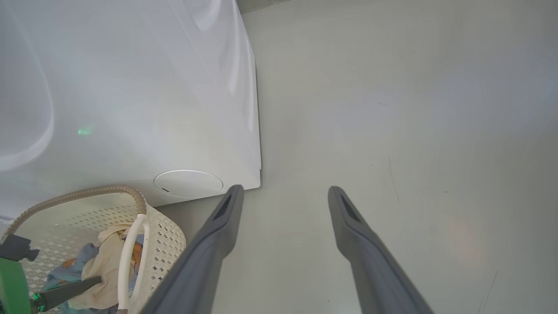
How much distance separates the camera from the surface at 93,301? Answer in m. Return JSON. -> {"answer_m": 0.273}
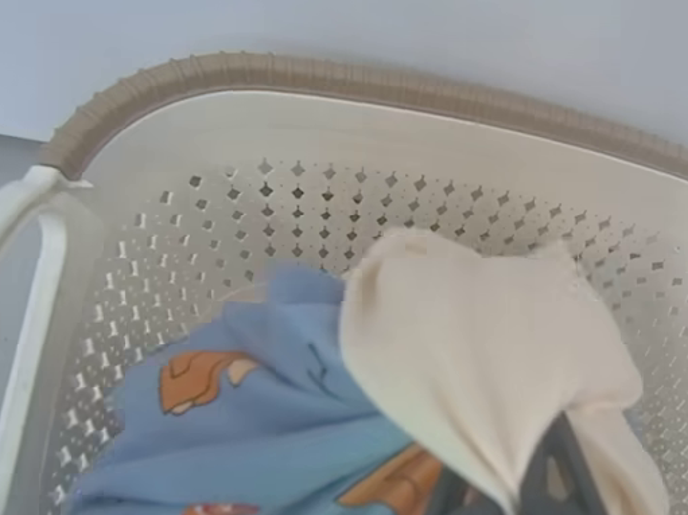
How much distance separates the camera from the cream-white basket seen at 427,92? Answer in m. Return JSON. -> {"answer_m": 0.235}
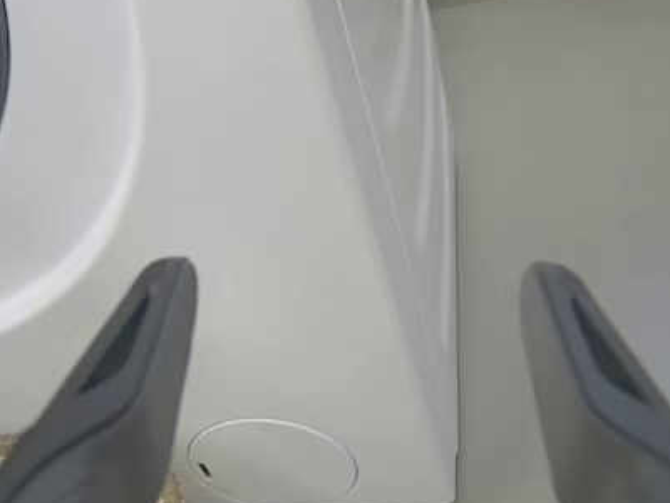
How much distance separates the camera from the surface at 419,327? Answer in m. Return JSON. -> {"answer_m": 0.450}
